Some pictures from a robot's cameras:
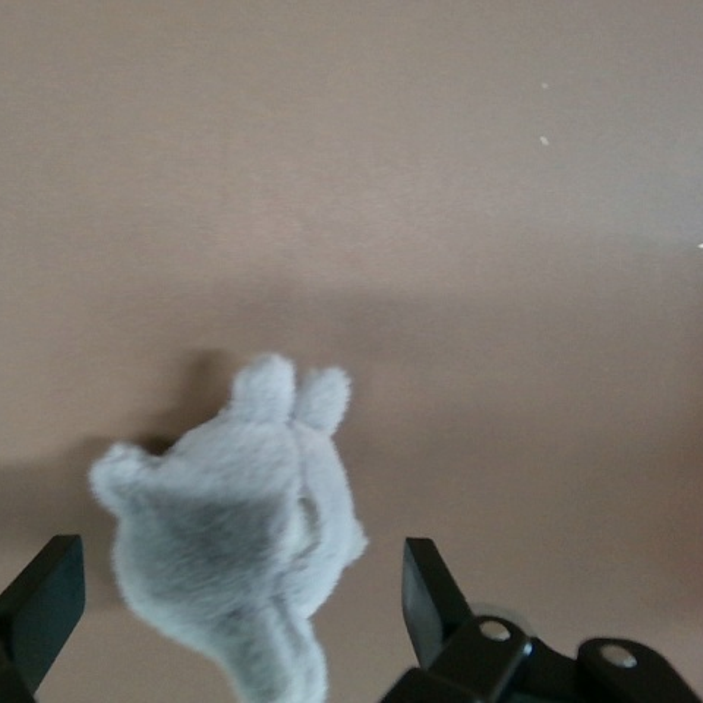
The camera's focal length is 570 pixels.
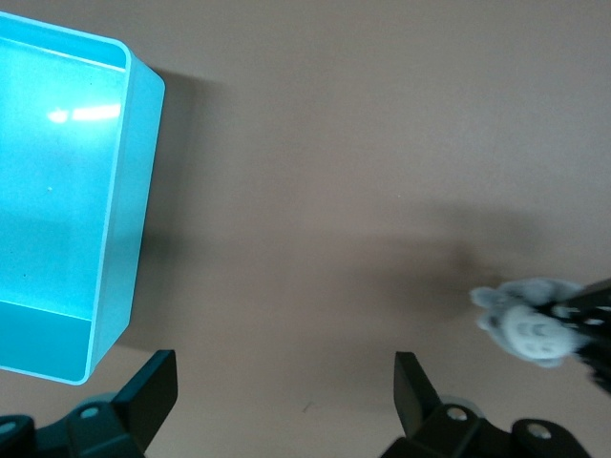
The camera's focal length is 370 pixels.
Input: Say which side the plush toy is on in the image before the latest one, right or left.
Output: Left.
